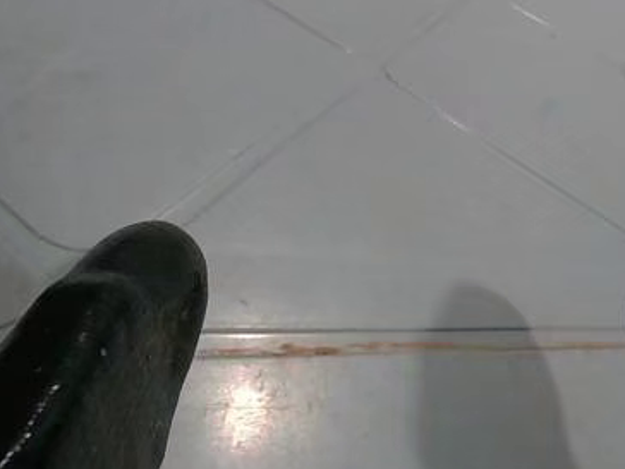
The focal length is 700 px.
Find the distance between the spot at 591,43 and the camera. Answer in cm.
26.1 cm

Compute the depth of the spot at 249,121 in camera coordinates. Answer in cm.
16.3 cm

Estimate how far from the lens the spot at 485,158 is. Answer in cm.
17.8 cm

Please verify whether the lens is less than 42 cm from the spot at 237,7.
Yes

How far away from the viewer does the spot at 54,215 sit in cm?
12.5 cm

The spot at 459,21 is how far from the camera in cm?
24.2 cm

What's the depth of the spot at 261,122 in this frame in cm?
16.3 cm

